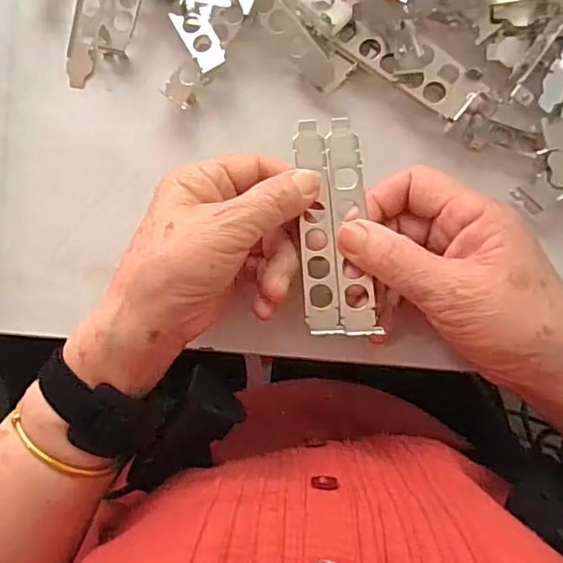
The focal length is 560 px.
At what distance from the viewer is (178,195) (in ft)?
0.947

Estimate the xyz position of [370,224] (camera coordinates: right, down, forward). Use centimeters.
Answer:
(4.5, -3.1, 30.1)

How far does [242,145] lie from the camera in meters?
0.358

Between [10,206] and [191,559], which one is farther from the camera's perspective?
[10,206]

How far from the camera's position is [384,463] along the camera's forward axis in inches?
12.17

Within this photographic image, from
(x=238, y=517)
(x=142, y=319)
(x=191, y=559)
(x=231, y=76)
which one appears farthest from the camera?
(x=231, y=76)

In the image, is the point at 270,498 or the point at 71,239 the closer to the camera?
the point at 270,498

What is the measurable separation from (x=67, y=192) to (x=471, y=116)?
25.6cm

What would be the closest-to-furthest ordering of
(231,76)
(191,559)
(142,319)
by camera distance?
(191,559), (142,319), (231,76)

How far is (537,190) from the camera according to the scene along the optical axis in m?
0.339

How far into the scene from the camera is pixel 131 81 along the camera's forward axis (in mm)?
355

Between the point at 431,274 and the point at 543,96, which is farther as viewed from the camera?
the point at 543,96

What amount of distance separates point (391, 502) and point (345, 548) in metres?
0.040

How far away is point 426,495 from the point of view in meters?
0.268

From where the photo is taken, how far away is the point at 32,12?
35.1 centimetres

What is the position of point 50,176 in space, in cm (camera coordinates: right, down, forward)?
(-15.3, -7.0, 35.1)

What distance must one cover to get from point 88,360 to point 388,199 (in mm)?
178

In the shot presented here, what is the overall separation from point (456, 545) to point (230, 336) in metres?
0.175

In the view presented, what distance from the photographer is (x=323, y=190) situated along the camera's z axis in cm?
31.6

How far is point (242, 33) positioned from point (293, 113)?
0.060 metres

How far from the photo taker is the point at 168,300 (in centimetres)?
27.4

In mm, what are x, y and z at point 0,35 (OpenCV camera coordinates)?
(-193, -169, 352)

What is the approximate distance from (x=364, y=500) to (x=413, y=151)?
0.204 meters
